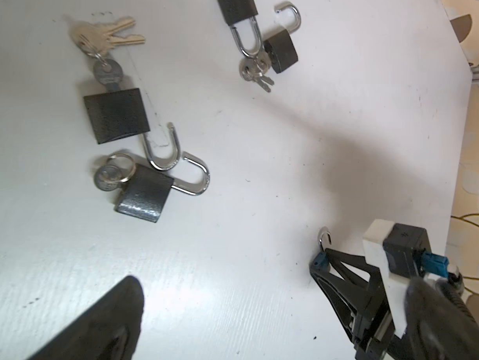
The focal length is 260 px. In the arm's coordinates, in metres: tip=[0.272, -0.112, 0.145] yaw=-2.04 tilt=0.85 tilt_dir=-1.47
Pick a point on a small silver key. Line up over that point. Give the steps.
Small silver key: at (107, 69)
Going straight down, the gripper lands at: (149, 216)
Error right in the image ≈ -0.022 m
Error up in the image ≈ 0.091 m
Image right, in the arm's axes = (cos(yaw), sin(yaw)) = (cos(-2.04), sin(-2.04)) = (-0.452, -0.892)
Image up, in the arm's axes = (-sin(yaw), cos(yaw)) = (0.892, -0.452)
Move = error right × image right + error up × image up = -0.022 × (-0.452, -0.892) + 0.091 × (0.892, -0.452) = (0.091, -0.022) m
Goal = tip + move = (0.272, -0.112) + (0.091, -0.022) = (0.363, -0.134) m
Length of the move = √(0.091² + (-0.022)²) = 0.094 m
Lined up before moving (within 0.02 m)? 0.094 ≥ 0.02, so no
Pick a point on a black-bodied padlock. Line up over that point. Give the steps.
Black-bodied padlock: at (146, 185)
Going straight down, the gripper lands at: (149, 216)
Error right in the image ≈ -0.002 m
Error up in the image ≈ 0.019 m
Image right, in the arm's axes = (cos(yaw), sin(yaw)) = (cos(-2.04), sin(-2.04)) = (-0.452, -0.892)
Image up, in the arm's axes = (-sin(yaw), cos(yaw)) = (0.892, -0.452)
Move = error right × image right + error up × image up = -0.002 × (-0.452, -0.892) + 0.019 × (0.892, -0.452) = (0.018, -0.007) m
Goal = tip + move = (0.272, -0.112) + (0.018, -0.007) = (0.290, -0.119) m
Length of the move = √(0.018² + (-0.007)²) = 0.019 m
Lined up before moving (within 0.02 m)? 0.019 < 0.02, so yes
